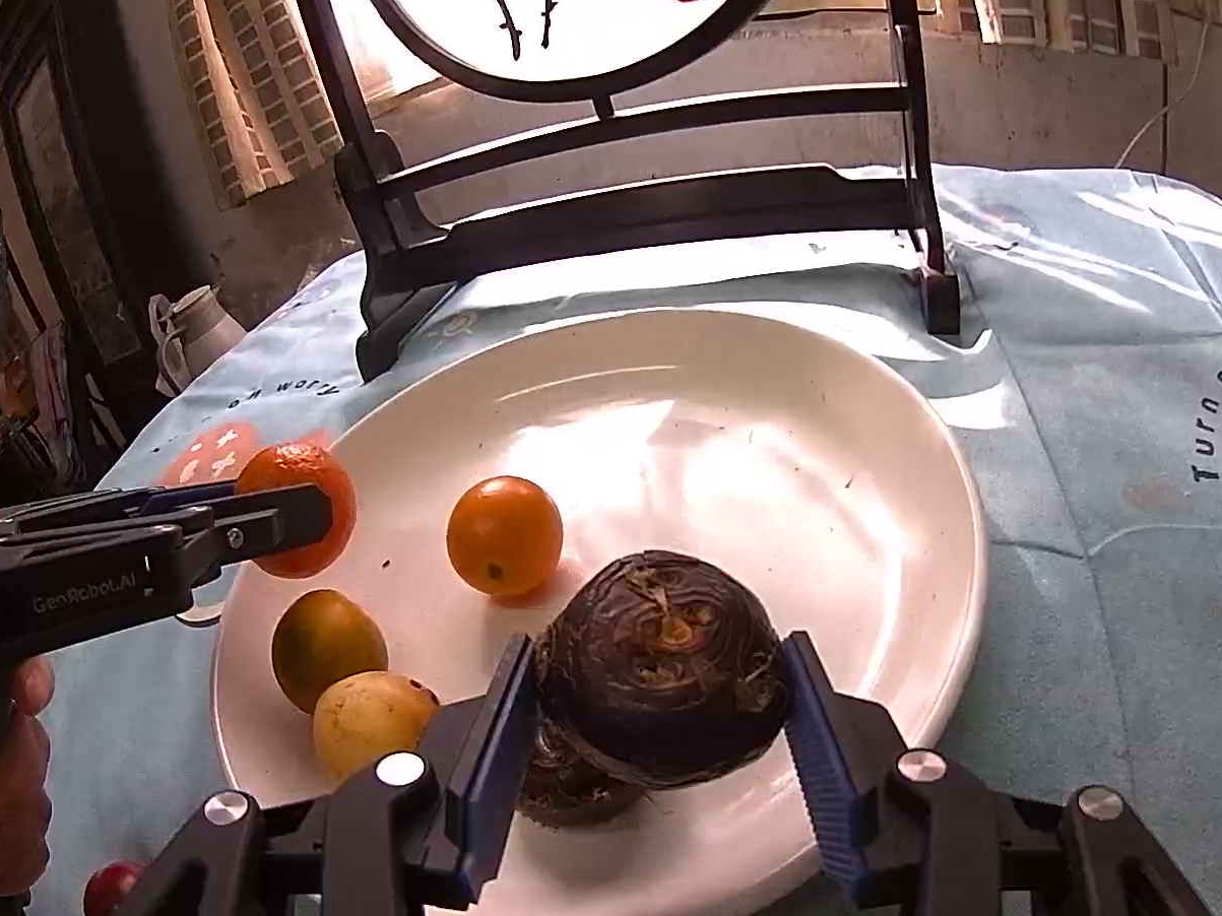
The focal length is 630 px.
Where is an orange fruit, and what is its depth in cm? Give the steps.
Pixel: (506, 531)
Edges: (504, 476), (504, 596)
Size in pixels = 596 - 476 = 120 px
True size: about 3.7 cm
Depth = focal length * true size / size in pixels = 630 * 3.7 / 120 = 19.4 cm
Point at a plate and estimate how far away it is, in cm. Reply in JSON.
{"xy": [754, 445], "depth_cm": 23.5}
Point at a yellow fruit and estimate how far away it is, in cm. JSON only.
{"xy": [325, 637], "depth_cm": 16.1}
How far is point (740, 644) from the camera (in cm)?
10.5
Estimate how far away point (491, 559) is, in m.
0.183
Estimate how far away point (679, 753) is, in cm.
9.7
